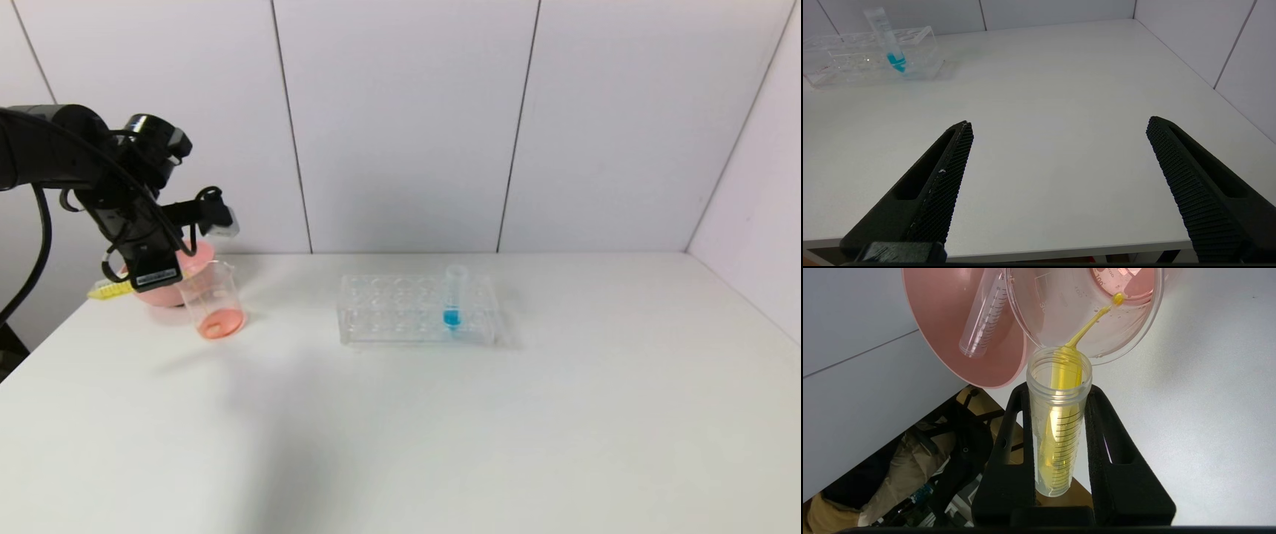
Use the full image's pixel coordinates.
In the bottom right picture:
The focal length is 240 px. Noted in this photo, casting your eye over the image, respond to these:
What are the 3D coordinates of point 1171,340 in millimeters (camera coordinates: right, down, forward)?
(114, -50, 201)

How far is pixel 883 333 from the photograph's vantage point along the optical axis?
360 mm

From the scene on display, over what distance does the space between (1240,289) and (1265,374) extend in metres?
0.067

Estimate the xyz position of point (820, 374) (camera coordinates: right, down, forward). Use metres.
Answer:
(-0.294, -0.033, 0.320)

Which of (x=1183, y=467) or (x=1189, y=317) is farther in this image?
(x=1183, y=467)

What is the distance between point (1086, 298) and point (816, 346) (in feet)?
1.061

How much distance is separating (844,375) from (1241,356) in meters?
0.479

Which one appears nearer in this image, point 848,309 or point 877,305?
point 848,309

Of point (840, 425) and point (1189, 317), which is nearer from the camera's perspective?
point (1189, 317)

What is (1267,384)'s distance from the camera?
7.11 inches

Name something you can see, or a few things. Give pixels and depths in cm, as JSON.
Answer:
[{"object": "emptied tube", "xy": [984, 316], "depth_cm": 24.1}, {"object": "graduated yellow-pigment tube", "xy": [1059, 423], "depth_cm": 11.7}, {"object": "glossy pink bowl", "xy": [951, 342], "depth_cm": 27.8}]

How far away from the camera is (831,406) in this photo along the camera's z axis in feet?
1.248

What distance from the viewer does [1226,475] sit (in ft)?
0.784

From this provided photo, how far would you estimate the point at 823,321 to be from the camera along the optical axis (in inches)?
10.77

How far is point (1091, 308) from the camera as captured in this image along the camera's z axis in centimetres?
22.4

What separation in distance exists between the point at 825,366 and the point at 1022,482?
1.239 ft

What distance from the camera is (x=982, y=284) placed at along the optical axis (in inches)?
8.93

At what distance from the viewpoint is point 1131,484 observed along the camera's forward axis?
72 mm
